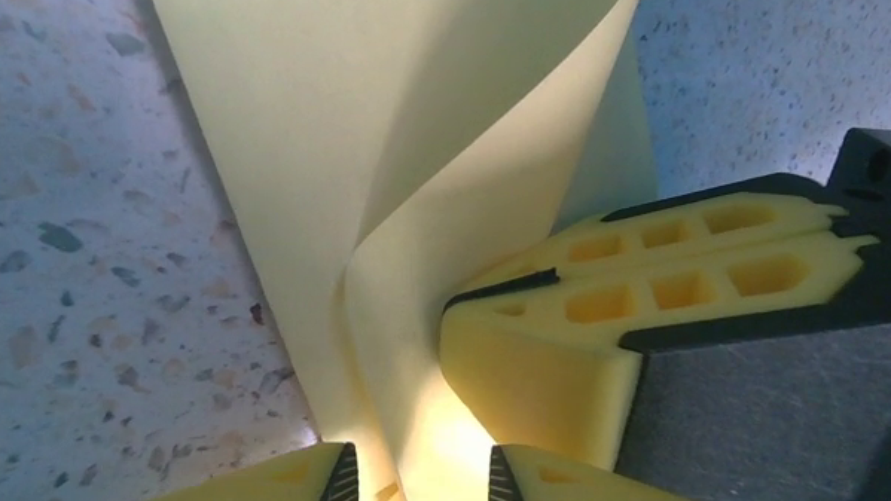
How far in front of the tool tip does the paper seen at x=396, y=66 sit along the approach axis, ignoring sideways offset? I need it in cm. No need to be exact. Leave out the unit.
3

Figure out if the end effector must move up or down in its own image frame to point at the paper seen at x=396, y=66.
up

